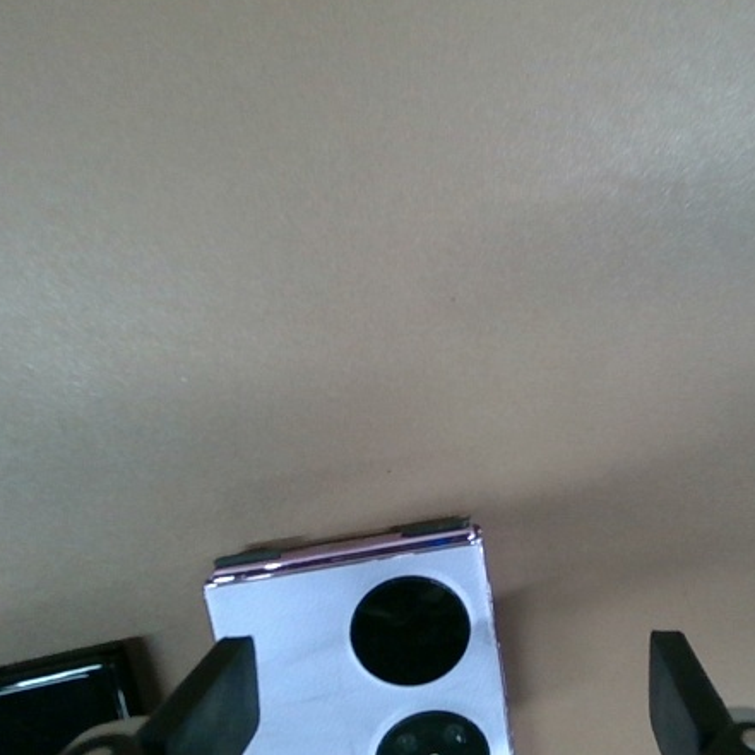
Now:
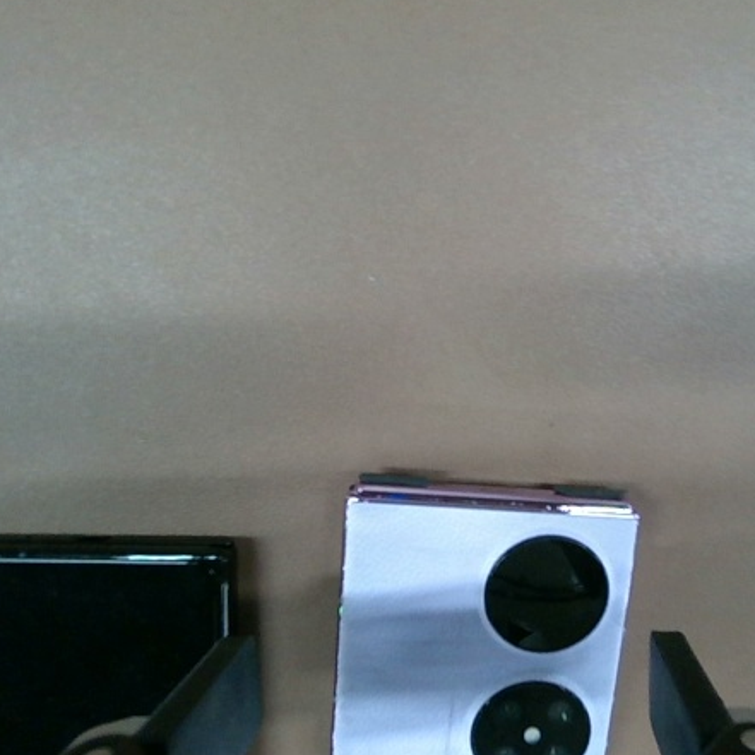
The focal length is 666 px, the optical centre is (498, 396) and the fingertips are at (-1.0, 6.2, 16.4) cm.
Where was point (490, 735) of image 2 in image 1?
out of view
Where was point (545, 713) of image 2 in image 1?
[440, 738]
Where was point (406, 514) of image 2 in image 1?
[260, 589]
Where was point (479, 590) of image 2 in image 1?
[347, 641]
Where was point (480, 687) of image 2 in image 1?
[373, 728]
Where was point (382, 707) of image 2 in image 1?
out of view
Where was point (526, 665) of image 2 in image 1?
[410, 699]
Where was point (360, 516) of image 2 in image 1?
[218, 599]
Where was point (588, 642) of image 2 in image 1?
[462, 666]
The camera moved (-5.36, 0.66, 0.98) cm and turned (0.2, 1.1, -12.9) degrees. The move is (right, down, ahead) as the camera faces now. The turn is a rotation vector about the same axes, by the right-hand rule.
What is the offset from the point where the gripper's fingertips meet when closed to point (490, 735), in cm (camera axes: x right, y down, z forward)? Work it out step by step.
In image 1: out of view, so can't triangulate
Estimated depth: about 17.5 cm
Right of the camera = (x - centre x) * depth / focal length = (490 - 498) * 17.5 / 666 = -0.2 cm
Down from the camera = (y - centre y) * depth / focal length = (735 - 396) * 17.5 / 666 = 8.9 cm
Offset = (right, down, depth) - fingertips = (-0.2, 8.9, 17.5) - (-1.0, 6.2, 16.4) = (0.8, 2.7, 1.1) cm
Between the fingers? no
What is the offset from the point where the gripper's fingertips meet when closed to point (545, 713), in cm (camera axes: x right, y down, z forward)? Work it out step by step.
In image 1: (440, 738)
Lens distortion: small
With the camera's turn undone = (440, 738) rotated by (-0.2, -1.1, 12.9) degrees = (352, 719)
Parallax in x = 352 - 545 = -193 px
Pixels from centre = 352 - 498 = -146 px
Depth = (focal length * move right - pixels from centre * move ahead) / parallax = (666 * (-5.36) - (-146) * 0.98) / (-193) = (-3569.76 - (-143.08)) / (-193) = -3426.68 / (-193) = 17.8 cm
Right of the camera = (x - centre x) * depth / focal length = (545 - 498) * 17.8 / 666 = 1.3 cm
Down from the camera = (y - centre y) * depth / focal length = (713 - 396) * 17.8 / 666 = 8.5 cm
Offset = (right, down, depth) - fingertips = (1.3, 8.5, 17.8) - (-1.0, 6.2, 16.4) = (2.3, 2.3, 1.4) cm
Between the fingers? no
